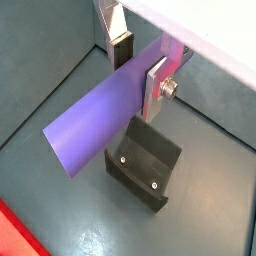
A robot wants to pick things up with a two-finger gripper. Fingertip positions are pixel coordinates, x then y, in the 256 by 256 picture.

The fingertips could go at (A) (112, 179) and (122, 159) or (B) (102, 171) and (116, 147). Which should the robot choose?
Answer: A

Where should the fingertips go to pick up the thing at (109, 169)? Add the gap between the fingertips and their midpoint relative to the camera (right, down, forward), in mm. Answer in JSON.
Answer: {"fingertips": [[128, 162], [136, 211]], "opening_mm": 70, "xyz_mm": [14, 80, 295]}

